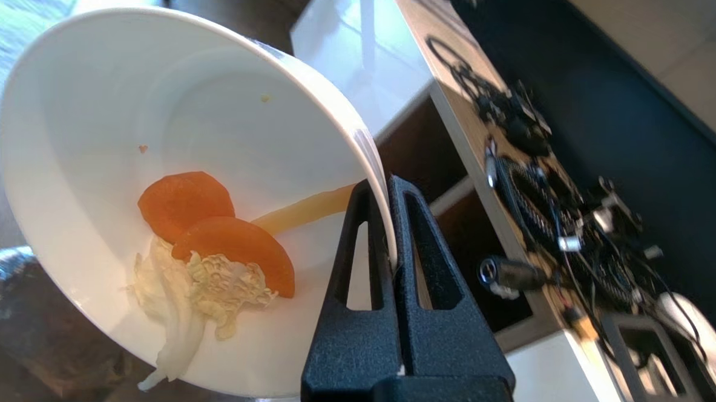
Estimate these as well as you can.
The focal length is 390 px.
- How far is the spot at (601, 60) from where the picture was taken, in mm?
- 769 millimetres.
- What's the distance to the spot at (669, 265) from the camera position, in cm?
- 63.9 centimetres.
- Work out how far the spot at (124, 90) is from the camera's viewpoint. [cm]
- 12.0 centimetres.
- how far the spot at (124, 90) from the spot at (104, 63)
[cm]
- 1.3 centimetres.
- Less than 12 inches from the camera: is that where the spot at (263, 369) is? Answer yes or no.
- Yes.
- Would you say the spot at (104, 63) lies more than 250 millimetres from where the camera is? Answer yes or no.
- No.
